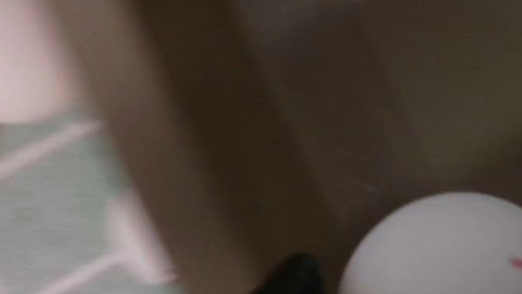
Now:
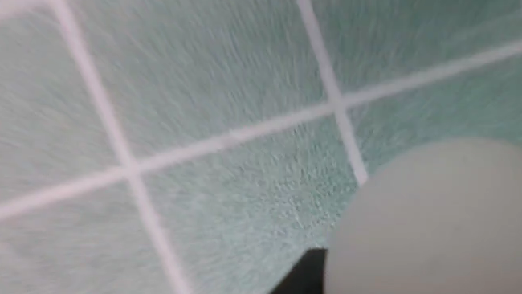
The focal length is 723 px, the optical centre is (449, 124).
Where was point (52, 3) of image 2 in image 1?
out of view
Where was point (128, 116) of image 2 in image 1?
out of view
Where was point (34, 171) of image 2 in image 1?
out of view
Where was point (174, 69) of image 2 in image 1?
out of view
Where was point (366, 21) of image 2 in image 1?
out of view
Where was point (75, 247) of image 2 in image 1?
out of view
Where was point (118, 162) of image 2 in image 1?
out of view
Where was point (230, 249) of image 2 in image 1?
out of view
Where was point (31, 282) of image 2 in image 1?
out of view
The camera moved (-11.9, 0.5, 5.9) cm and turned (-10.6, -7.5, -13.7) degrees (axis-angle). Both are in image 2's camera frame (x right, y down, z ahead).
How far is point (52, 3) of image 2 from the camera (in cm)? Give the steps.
In image 1: out of view, so can't triangulate
Depth by eye ≈ 15.5 cm
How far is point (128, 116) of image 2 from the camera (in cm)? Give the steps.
In image 1: out of view, so can't triangulate
Depth by eye ≈ 16.2 cm
